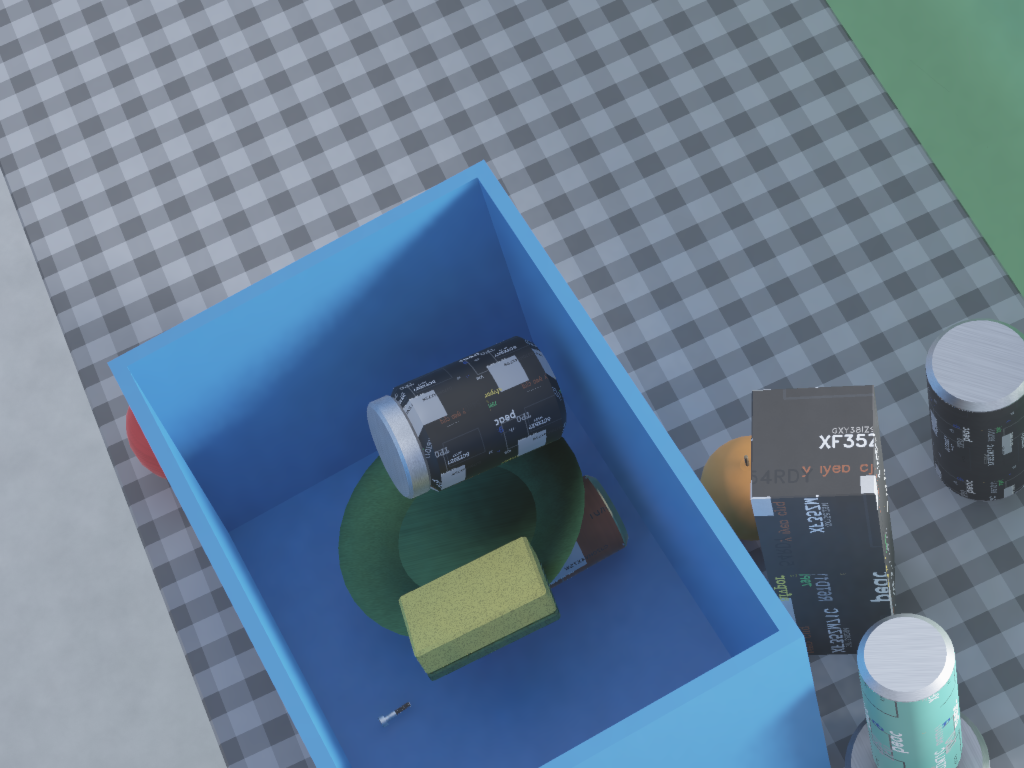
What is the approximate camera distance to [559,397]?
5.012 feet

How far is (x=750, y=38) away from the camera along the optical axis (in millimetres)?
1815

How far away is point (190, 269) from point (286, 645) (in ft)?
1.10

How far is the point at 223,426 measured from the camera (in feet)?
5.21

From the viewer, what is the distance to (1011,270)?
201.1cm

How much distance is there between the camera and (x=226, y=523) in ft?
5.48

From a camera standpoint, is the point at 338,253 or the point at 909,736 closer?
the point at 909,736

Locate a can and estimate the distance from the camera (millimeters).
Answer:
(978, 408), 1488 millimeters

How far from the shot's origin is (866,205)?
172.2 cm

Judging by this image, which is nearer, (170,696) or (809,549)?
(809,549)

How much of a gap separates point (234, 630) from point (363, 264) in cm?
27.7

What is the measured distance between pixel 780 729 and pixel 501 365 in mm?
287

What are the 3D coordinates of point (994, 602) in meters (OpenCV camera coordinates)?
(0.301, 0.136, 1.552)

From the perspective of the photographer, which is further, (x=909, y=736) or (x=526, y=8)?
(x=526, y=8)

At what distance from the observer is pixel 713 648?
5.144ft

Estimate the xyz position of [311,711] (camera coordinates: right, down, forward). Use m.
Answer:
(-0.114, 0.186, 1.413)

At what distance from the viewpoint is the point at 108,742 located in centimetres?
268.7

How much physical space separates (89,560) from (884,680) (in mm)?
1605
